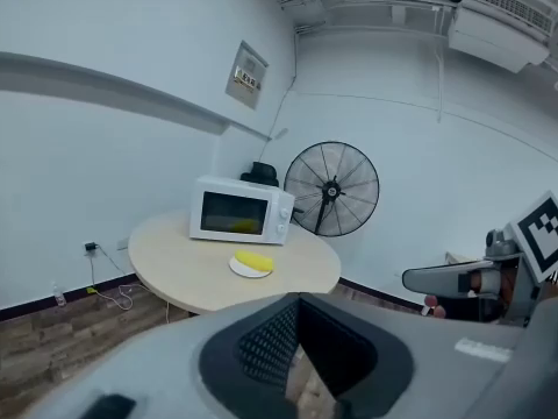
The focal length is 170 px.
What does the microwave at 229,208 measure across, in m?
Roughly 0.261 meters.
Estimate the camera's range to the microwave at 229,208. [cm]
Looks like 70.9 centimeters.
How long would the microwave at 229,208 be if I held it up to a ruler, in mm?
420 millimeters.
